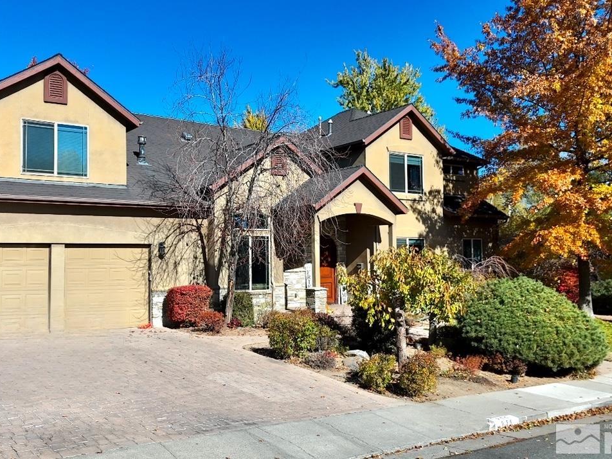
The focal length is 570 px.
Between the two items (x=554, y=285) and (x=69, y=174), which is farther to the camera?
(x=554, y=285)

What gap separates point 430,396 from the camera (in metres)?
9.33

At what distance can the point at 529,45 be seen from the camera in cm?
1821

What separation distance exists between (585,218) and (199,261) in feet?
37.1

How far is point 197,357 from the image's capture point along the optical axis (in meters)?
11.4

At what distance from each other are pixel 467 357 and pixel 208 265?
7784 millimetres

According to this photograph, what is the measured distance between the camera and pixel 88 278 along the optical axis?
575 inches

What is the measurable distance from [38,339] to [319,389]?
7.44 meters

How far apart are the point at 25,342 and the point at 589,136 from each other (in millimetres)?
16144

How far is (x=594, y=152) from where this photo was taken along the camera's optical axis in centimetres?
1723

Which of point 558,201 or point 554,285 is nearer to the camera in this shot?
point 558,201

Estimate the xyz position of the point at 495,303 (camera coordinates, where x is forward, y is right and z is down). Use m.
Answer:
(11.79, 3.78, 1.48)

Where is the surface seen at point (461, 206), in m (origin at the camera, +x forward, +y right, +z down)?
(21.44, 5.66, -0.86)

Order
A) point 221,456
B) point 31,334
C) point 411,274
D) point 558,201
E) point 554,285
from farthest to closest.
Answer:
point 554,285 → point 558,201 → point 31,334 → point 411,274 → point 221,456

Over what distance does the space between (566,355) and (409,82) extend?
32062 mm

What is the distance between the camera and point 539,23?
17.7 m

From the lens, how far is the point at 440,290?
1040 cm

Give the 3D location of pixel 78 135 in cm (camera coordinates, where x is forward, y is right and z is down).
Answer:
(1495, -607, -251)

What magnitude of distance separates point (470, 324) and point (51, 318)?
977 centimetres

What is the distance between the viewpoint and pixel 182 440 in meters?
6.61

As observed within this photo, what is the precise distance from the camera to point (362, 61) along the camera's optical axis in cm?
4024

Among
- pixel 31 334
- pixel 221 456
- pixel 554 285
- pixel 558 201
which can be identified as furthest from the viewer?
pixel 554 285

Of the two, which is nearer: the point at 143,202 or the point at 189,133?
the point at 143,202
